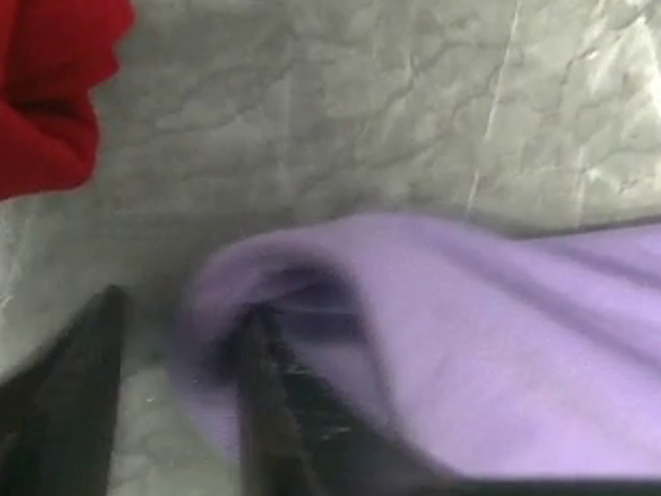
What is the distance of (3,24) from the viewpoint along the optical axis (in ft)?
0.334

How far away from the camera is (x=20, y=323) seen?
0.146 m

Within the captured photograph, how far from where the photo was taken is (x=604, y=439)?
17.4 centimetres

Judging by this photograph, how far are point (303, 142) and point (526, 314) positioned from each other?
0.053 m

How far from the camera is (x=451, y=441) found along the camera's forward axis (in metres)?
0.168

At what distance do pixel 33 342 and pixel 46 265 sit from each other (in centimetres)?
1.6

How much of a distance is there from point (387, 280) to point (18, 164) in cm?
7.1

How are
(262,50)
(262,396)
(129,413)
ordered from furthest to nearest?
1. (129,413)
2. (262,50)
3. (262,396)

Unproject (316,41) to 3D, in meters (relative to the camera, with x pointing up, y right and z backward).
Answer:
(0.034, -0.003, -0.139)

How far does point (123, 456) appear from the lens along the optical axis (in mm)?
163

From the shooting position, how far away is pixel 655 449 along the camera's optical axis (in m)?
0.176

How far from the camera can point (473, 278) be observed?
15.8 centimetres

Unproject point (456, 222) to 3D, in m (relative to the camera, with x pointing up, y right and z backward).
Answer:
(0.005, 0.023, -0.160)

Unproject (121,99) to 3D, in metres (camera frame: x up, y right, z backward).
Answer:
(0.024, -0.034, -0.134)

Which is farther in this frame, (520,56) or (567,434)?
(567,434)

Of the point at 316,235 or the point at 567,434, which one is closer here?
the point at 316,235

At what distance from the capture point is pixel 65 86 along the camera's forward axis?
0.117m

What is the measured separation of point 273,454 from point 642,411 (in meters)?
0.111

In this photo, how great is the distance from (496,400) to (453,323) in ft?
0.061

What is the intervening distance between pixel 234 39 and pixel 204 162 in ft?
0.070

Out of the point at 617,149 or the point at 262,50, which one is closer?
the point at 262,50

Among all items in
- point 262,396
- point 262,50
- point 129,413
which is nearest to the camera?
point 262,396

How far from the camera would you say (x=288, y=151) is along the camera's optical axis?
0.477ft
